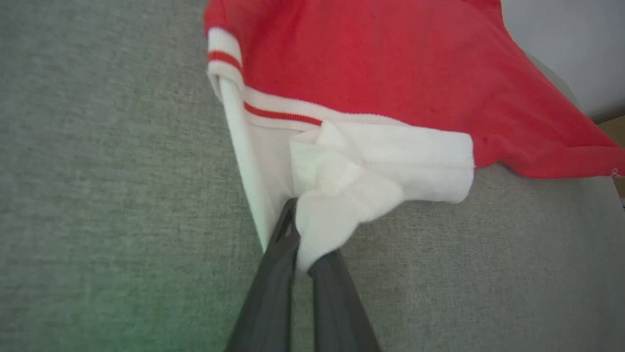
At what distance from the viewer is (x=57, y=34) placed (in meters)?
0.09

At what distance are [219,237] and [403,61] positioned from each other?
16.3 centimetres

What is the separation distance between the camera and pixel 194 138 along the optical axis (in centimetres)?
9.7

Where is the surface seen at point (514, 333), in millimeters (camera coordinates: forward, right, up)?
(153, 135, -108)

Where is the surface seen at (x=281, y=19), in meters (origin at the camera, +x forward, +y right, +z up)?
(0.130, -0.016, 0.082)

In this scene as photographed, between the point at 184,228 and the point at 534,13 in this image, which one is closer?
the point at 184,228

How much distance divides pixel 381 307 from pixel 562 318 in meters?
0.19

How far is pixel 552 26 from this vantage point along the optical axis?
1.565 feet

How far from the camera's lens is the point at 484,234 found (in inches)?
6.11

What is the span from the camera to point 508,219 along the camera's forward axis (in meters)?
0.17

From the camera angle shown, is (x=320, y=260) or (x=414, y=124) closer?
(x=320, y=260)

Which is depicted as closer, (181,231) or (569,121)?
(181,231)

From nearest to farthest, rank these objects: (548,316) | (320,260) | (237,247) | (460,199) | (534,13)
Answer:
(320,260) < (237,247) < (460,199) < (548,316) < (534,13)

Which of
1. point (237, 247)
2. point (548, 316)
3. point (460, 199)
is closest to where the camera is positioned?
point (237, 247)

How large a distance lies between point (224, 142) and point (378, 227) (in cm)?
8.4

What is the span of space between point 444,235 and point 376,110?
0.08 m

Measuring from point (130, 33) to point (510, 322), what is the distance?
267 millimetres

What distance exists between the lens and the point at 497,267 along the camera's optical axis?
15.5 centimetres

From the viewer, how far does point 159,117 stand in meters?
0.09

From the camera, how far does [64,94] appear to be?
84 millimetres

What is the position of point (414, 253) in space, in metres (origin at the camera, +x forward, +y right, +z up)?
(0.129, 0.056, -0.044)

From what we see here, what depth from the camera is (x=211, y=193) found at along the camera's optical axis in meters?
0.10
